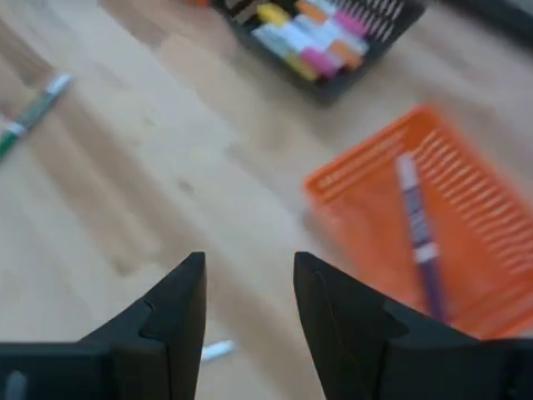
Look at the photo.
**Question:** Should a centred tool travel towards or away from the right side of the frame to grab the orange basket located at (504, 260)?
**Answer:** towards

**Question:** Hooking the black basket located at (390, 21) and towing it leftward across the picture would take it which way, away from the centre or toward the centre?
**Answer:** toward the centre

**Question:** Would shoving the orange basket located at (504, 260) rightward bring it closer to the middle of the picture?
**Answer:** no

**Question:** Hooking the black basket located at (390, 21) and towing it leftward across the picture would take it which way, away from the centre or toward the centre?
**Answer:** toward the centre

